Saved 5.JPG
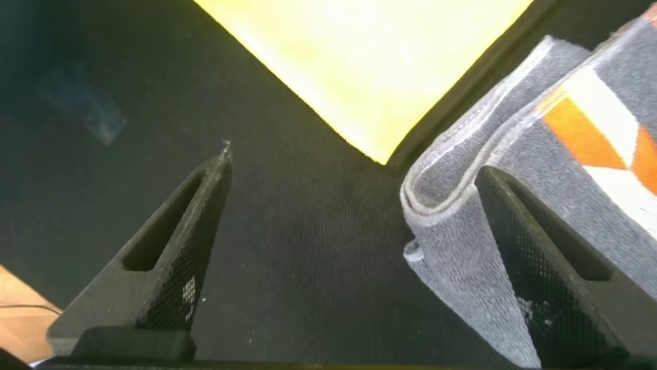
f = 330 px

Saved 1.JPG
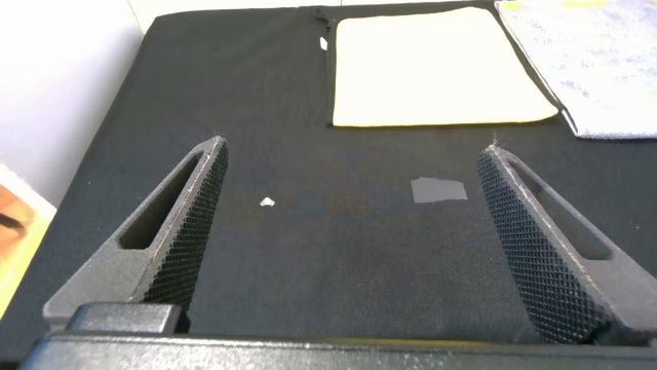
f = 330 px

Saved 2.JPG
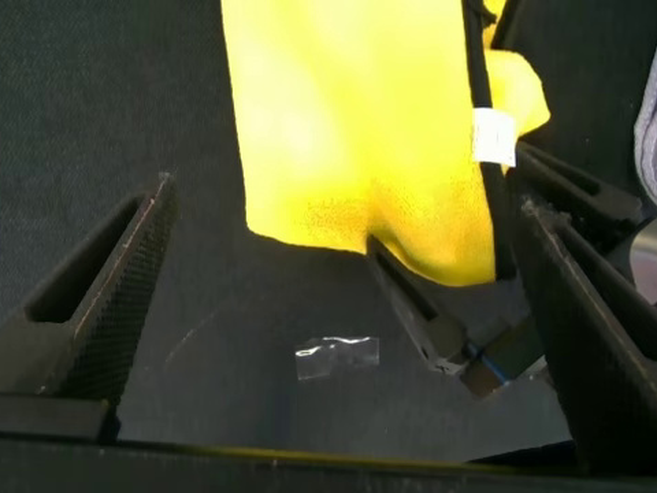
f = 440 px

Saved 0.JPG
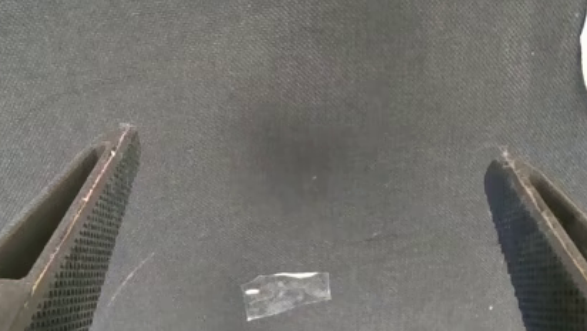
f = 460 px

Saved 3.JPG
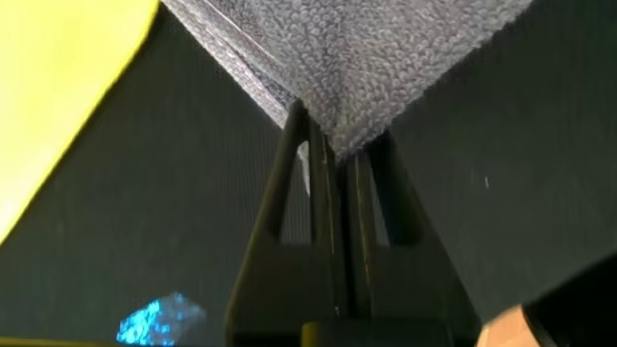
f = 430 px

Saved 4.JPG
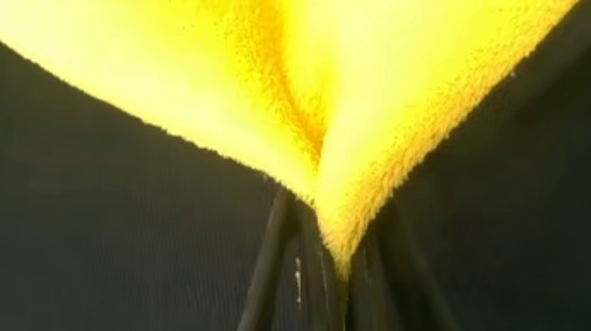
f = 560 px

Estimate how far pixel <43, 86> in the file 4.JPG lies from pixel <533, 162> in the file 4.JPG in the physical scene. About 0.171 m, straight-line.
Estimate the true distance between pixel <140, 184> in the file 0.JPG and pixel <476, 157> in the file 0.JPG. Around 0.203 m, point to point.
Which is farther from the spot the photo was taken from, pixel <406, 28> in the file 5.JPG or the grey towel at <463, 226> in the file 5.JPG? I think pixel <406, 28> in the file 5.JPG.
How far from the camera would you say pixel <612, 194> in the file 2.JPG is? Estimated at 0.235 m.
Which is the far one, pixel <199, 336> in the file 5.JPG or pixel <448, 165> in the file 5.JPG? That's pixel <199, 336> in the file 5.JPG.
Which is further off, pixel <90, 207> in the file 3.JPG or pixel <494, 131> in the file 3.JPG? Pixel <90, 207> in the file 3.JPG is the more distant one.
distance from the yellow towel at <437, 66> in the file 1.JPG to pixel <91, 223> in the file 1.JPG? ~0.564 m
